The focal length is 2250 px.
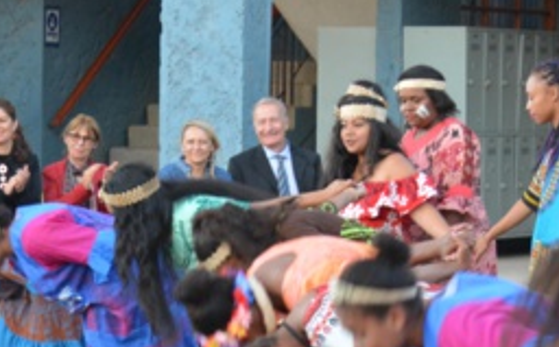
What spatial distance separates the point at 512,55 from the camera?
19193 millimetres

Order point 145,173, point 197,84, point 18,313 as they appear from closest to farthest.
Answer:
1. point 145,173
2. point 18,313
3. point 197,84

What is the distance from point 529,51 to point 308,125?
7.79 ft

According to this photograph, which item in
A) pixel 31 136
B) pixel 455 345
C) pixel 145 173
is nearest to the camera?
pixel 455 345

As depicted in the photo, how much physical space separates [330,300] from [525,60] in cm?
1380

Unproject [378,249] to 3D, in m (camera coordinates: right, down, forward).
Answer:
(0.24, 0.18, 5.40)

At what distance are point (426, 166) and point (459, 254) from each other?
1285 millimetres

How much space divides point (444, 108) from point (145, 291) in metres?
1.89

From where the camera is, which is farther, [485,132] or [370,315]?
[485,132]

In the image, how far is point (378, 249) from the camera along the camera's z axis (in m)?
5.40

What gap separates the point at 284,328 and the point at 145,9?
15.8m

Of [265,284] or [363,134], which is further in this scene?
[363,134]

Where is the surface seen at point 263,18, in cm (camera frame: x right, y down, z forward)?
(-13, -119, 1728)

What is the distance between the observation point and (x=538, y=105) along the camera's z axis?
903 centimetres

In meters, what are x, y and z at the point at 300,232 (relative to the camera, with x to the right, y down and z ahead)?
(0.07, 0.20, 7.69)

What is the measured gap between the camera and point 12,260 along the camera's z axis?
965 cm

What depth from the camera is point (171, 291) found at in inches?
354

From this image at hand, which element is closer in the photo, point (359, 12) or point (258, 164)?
point (258, 164)

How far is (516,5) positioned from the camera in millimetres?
20267

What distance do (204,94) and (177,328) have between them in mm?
7891

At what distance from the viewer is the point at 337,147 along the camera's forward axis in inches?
377

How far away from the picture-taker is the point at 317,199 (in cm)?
918

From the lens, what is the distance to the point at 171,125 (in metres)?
17.3
